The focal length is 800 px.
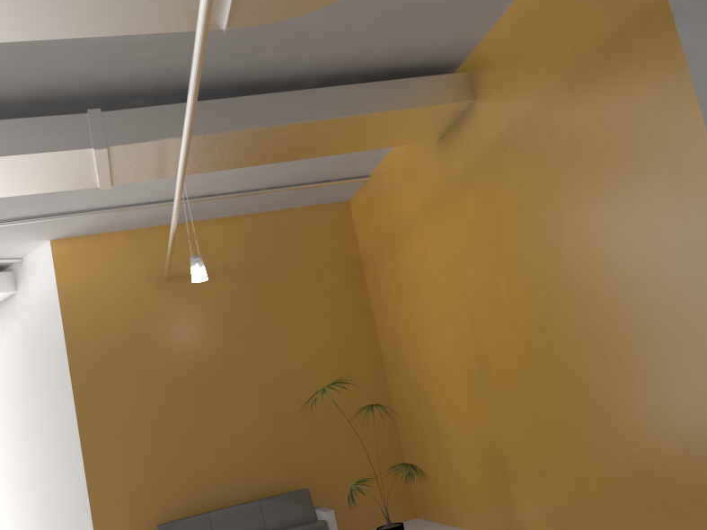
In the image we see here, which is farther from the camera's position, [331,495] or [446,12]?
[331,495]

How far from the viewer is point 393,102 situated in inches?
278

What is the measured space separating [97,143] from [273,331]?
16.2 ft

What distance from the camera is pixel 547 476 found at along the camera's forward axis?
7.03m

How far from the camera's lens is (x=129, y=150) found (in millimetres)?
6513

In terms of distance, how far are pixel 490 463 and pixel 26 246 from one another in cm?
645

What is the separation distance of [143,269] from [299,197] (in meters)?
2.26

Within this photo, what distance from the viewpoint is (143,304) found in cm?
1042

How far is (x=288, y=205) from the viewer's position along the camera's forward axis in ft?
36.2

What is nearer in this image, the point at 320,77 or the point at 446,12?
the point at 446,12

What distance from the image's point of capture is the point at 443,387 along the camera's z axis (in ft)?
29.8

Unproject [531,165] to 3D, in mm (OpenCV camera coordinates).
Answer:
(1459, -814, 6500)

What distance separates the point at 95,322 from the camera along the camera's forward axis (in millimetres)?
10220

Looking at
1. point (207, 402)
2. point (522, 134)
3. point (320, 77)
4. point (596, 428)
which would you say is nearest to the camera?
point (596, 428)

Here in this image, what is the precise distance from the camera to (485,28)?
676 centimetres

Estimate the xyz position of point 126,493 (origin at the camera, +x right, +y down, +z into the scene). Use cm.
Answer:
(-279, 281, 986)

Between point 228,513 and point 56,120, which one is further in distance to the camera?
point 228,513

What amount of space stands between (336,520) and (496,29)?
6.65 meters

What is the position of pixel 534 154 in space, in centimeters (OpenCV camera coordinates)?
(147, -89, 643)

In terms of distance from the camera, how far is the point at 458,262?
8163 millimetres

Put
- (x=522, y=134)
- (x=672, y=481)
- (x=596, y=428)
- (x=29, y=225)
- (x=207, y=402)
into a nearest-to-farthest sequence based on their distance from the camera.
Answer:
(x=672, y=481)
(x=596, y=428)
(x=522, y=134)
(x=29, y=225)
(x=207, y=402)

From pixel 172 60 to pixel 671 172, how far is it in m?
3.75

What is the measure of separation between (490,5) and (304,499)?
21.0 feet
